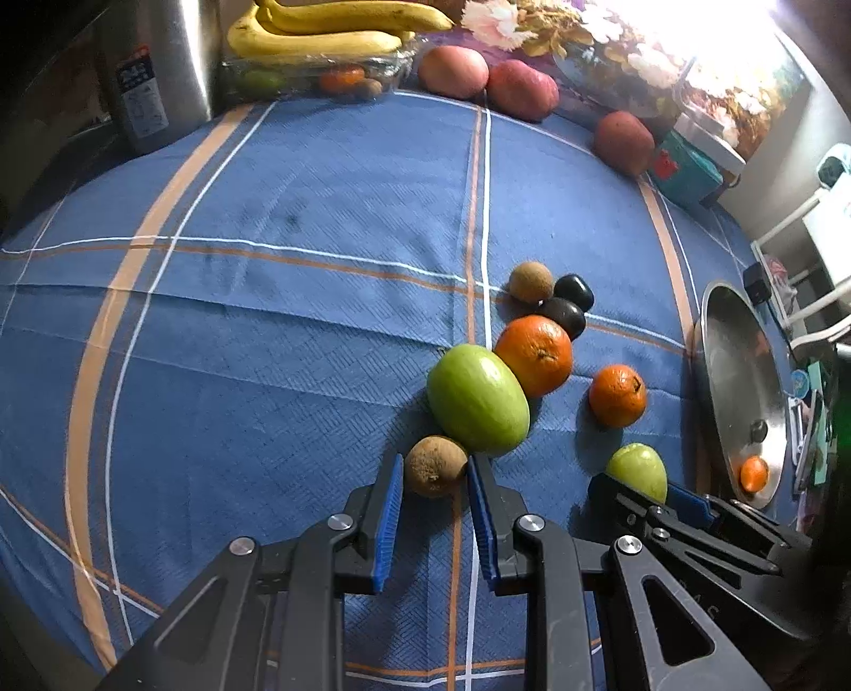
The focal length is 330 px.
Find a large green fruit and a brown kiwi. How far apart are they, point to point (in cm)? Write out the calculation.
Large green fruit: pixel (477, 399), depth ≈ 12.7 cm
Brown kiwi: pixel (435, 465), depth ≈ 11.9 cm
Gap across the image ≈ 2.9 cm
Depth gap = 12.7 - 11.9 = 0.8 cm
Distance = sqrt(gap across the image^2 + depth gap^2) = sqrt(2.9^2 + 0.8^2) = 3.0 cm
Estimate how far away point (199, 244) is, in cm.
15.0
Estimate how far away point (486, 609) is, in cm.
13.0
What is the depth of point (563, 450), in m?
0.16
